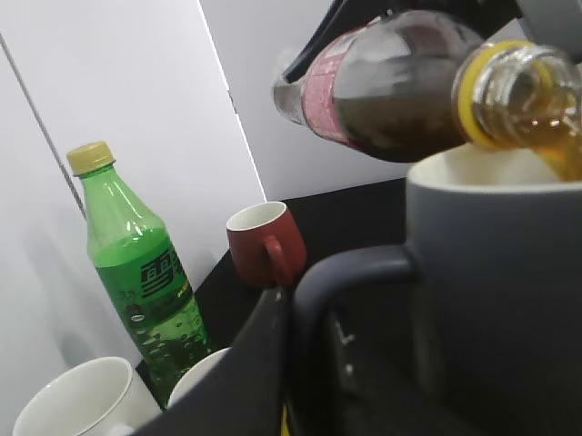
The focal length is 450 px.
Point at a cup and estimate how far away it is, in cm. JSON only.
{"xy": [100, 399], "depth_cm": 31.8}
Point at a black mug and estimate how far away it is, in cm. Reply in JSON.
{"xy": [492, 250], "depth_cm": 7.8}
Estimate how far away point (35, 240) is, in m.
0.381
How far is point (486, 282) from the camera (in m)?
0.081
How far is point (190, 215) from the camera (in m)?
0.576
